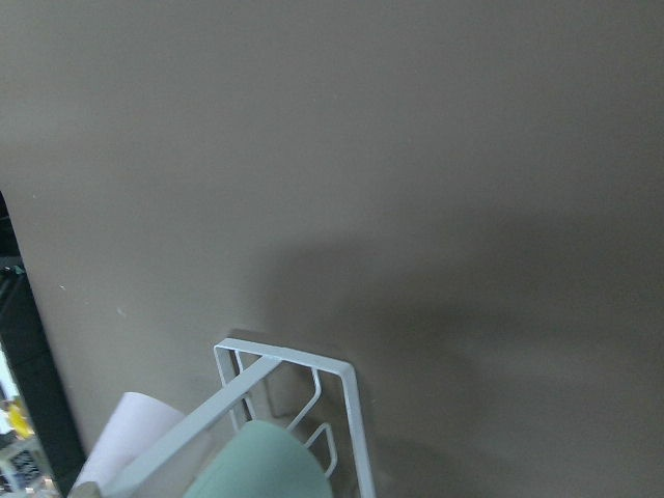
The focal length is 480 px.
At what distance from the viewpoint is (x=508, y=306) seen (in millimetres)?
269

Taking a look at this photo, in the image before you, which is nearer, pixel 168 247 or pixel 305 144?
pixel 305 144

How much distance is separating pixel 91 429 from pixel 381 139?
0.581 m

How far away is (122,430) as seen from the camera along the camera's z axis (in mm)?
318

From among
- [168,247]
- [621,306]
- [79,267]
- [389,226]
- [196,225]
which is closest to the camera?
[621,306]

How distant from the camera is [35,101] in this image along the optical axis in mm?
449

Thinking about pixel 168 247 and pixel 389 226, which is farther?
pixel 168 247

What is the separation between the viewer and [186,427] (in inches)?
11.87

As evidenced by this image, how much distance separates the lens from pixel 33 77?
0.439 m

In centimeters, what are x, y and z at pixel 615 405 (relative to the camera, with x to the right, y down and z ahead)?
(15.0, 8.1, 25.5)

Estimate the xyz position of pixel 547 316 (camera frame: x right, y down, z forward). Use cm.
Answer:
(11.5, 3.5, 25.9)

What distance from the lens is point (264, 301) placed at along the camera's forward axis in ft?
1.228

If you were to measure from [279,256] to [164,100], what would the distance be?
0.146 metres

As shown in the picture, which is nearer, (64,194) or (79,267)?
(64,194)

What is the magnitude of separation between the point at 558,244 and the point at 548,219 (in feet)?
0.046

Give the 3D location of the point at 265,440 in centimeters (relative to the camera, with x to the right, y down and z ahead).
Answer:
(-3.9, 11.0, 28.1)

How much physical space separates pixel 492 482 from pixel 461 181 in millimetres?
200

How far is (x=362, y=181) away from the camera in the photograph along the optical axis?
293mm

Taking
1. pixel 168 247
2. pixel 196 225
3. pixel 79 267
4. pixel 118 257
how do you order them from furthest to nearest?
1. pixel 79 267
2. pixel 118 257
3. pixel 168 247
4. pixel 196 225

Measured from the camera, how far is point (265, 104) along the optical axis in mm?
312

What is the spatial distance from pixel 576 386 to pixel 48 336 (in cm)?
60.2

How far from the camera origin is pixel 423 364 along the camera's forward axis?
31.3cm

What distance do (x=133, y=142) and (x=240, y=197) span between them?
11.6cm
